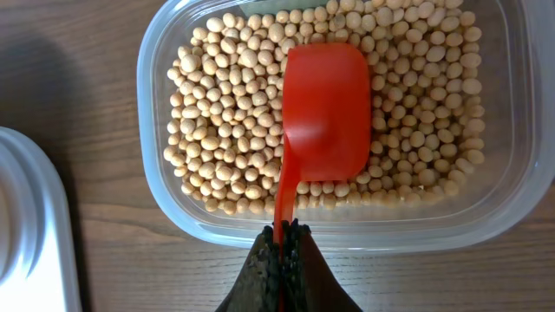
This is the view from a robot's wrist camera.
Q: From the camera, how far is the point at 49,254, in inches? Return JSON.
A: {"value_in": 8.6}
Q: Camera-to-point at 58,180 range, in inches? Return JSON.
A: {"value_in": 9.0}
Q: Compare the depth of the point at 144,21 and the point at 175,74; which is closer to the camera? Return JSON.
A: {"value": "point at 175,74"}
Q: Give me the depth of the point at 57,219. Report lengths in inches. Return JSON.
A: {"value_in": 8.7}
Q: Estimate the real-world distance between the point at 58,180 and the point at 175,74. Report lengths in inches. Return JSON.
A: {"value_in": 6.7}
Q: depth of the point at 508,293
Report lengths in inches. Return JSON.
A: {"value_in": 6.2}
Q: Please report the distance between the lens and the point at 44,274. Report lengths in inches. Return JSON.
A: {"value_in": 8.7}
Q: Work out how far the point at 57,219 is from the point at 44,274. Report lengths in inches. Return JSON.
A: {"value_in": 1.7}
